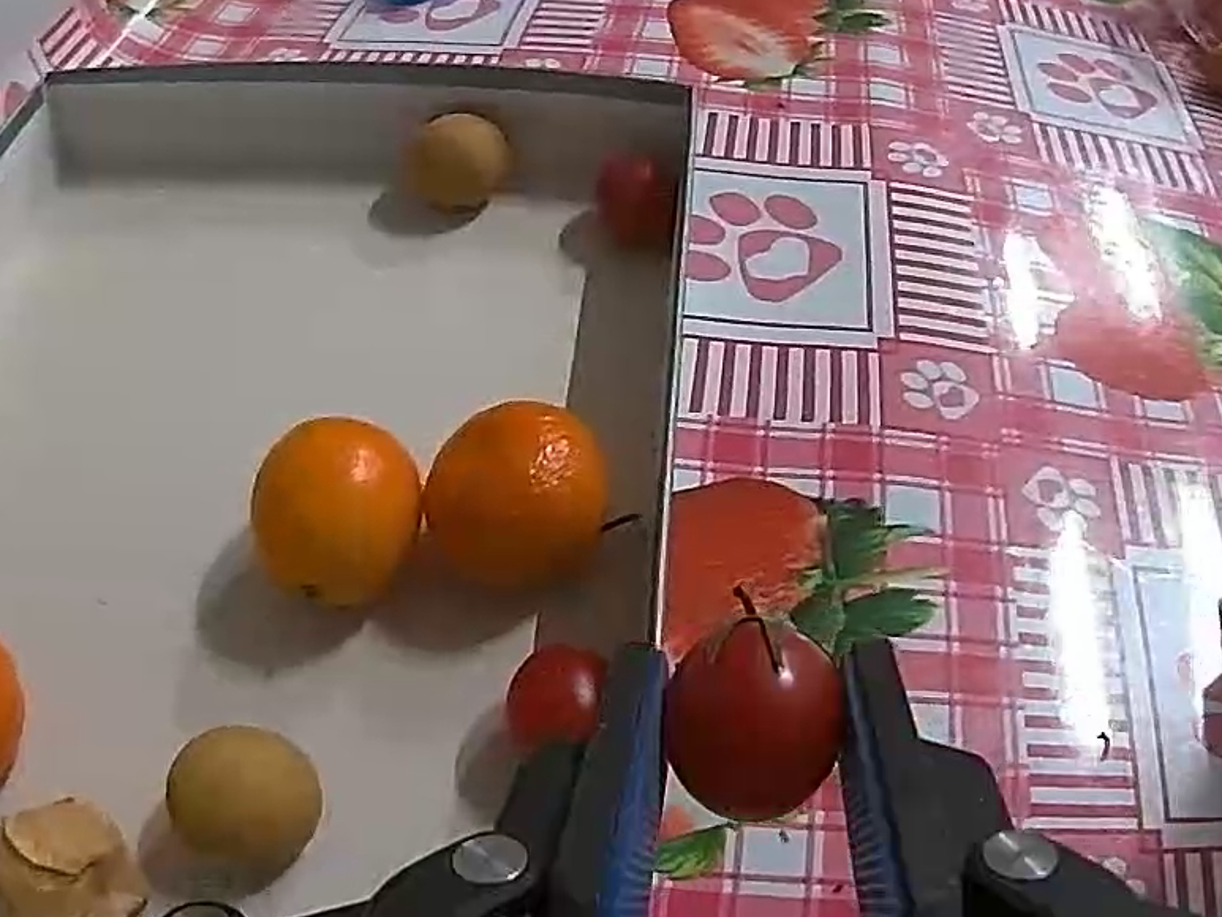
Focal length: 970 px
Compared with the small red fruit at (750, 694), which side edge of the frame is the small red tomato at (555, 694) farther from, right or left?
Right
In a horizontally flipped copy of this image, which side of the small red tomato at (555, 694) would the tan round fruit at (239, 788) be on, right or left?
Right
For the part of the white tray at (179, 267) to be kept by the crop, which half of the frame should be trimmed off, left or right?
Right
